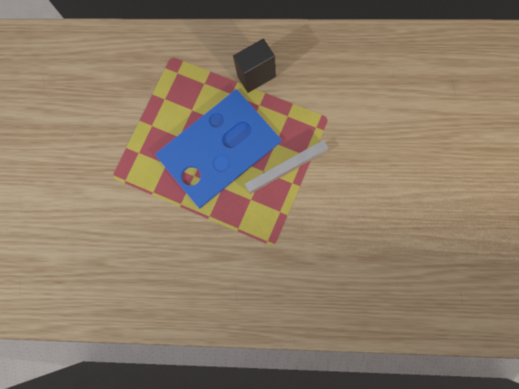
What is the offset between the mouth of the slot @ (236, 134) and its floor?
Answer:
9 millimetres.
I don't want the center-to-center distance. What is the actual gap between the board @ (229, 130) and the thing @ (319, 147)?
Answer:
22 millimetres.
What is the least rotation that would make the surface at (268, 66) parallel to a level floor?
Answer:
90 deg.
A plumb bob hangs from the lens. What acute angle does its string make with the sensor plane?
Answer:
79 deg.
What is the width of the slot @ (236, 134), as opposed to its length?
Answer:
33 millimetres.
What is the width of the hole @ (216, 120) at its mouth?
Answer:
28 millimetres.
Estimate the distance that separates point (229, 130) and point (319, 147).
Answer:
171 millimetres.
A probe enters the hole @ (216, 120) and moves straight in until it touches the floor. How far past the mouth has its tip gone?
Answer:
5 millimetres.
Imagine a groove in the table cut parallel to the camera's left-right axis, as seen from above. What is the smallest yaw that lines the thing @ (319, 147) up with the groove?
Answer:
29 deg.
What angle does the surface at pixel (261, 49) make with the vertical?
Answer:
90 deg.
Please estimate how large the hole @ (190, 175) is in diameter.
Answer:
37 millimetres.
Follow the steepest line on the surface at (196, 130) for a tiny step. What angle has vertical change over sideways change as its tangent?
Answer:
0 deg.
